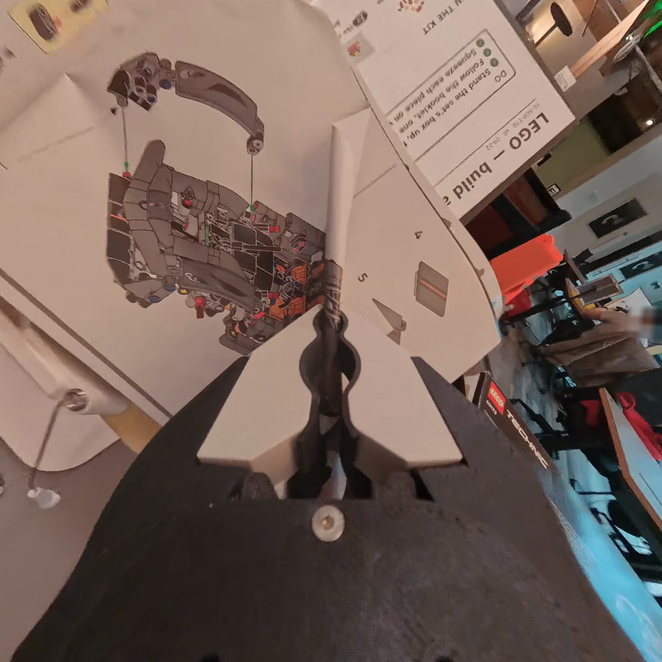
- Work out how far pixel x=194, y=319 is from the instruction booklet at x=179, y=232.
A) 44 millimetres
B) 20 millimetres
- A
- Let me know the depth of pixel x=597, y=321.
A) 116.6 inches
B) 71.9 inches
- A
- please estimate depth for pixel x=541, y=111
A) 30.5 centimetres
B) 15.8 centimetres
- B
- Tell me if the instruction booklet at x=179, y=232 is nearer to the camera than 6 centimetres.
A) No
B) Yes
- A
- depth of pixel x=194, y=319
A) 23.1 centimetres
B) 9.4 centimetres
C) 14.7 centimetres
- C
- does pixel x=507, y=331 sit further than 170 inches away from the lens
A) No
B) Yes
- A
